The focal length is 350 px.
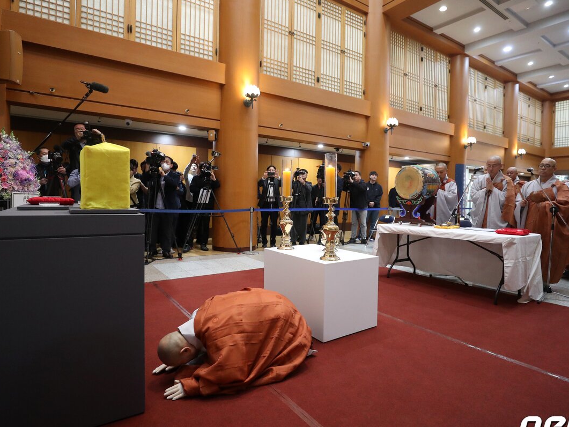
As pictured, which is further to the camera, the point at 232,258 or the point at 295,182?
the point at 295,182

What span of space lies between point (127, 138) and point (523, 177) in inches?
607

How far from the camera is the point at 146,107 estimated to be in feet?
19.0

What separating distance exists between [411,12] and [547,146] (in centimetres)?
1082

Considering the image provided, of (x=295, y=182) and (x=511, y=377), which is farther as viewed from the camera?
(x=295, y=182)

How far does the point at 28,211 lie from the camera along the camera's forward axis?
1601 millimetres

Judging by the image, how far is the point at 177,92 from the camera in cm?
604

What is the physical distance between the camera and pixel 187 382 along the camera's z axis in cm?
178

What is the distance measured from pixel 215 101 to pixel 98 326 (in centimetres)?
557

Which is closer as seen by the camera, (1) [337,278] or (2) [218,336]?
(2) [218,336]

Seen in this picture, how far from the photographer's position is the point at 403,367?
2.12 metres

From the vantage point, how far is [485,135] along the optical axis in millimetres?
11770

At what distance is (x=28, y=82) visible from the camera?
16.1ft

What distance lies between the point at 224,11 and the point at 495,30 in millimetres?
8186

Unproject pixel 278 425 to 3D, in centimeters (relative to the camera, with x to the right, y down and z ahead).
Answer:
(-3, 94, 158)

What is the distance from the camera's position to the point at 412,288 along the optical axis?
4043 millimetres

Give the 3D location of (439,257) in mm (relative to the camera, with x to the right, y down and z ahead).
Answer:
(2012, 562, 4423)

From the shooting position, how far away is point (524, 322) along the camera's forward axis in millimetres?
2932

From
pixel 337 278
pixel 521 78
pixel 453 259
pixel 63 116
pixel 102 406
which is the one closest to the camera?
pixel 102 406

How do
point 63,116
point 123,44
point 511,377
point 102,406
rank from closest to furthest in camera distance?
point 102,406, point 511,377, point 123,44, point 63,116

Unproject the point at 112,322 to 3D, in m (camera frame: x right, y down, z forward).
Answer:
(-0.74, 0.47, 1.54)

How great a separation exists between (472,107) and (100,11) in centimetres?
1127

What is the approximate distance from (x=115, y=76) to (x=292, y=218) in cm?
415
